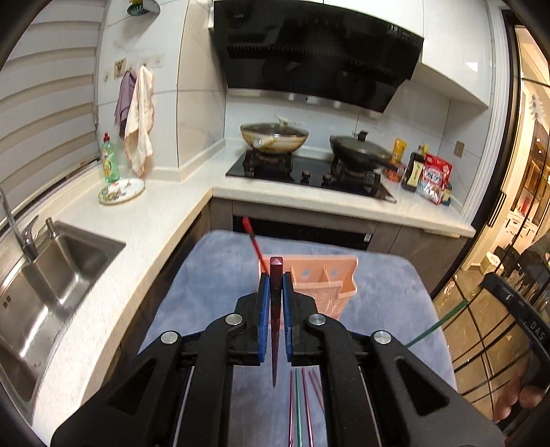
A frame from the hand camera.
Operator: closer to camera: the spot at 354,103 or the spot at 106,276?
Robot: The spot at 106,276
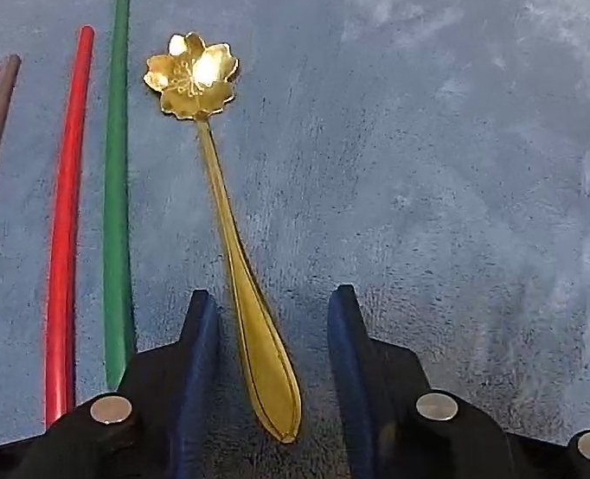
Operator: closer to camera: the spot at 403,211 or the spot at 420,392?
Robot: The spot at 420,392
